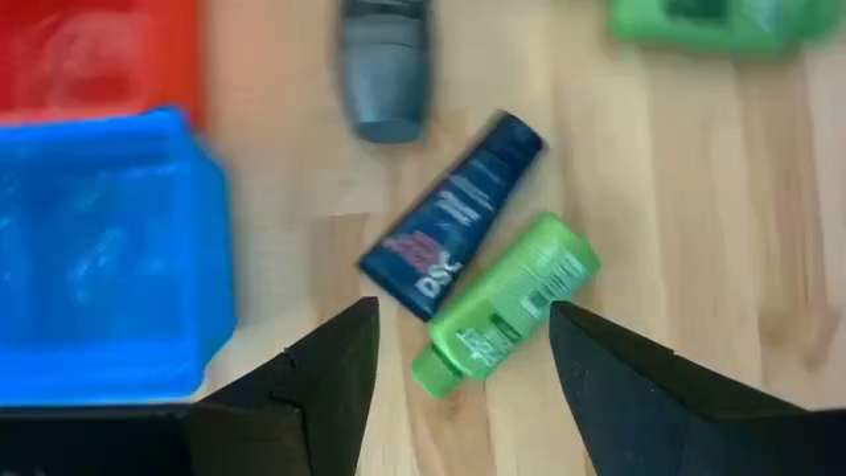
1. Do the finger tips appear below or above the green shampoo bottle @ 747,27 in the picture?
below
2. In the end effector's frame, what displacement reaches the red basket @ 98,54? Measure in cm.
left by 19.6, up by 7.4, forward by 16.3
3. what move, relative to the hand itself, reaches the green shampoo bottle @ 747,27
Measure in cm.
right by 14.2, up by 8.3, forward by 12.8
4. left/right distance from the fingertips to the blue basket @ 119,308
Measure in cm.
left by 18.6
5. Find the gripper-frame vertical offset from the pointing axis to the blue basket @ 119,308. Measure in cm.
down by 6.3
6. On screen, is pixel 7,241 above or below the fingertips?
above
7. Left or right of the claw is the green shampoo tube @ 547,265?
right
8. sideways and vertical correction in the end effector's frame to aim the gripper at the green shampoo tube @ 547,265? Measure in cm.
right by 4.6, down by 2.3
